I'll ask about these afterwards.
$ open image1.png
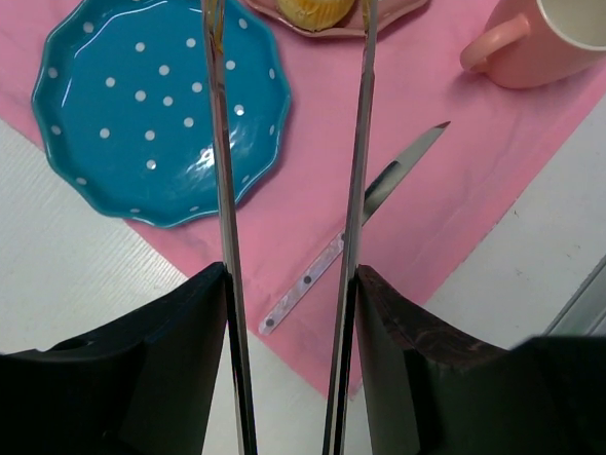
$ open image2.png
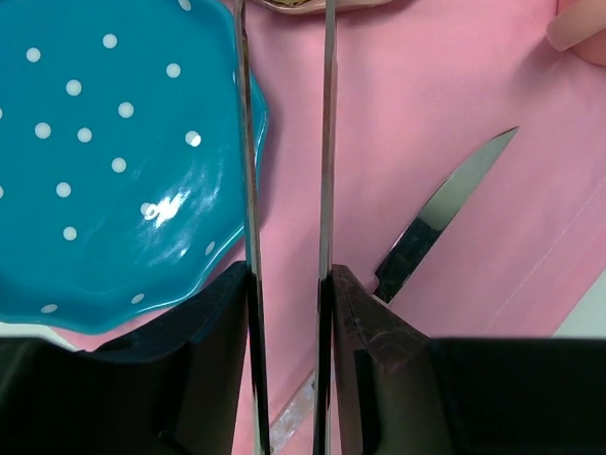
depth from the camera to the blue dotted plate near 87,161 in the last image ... 214 mm
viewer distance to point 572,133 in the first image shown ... 341 mm
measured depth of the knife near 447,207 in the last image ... 220 mm
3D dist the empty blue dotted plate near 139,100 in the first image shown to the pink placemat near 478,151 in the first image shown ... 283 mm
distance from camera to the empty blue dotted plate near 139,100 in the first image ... 325 mm
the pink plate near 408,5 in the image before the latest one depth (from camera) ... 318 mm
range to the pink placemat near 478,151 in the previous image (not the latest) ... 337 mm
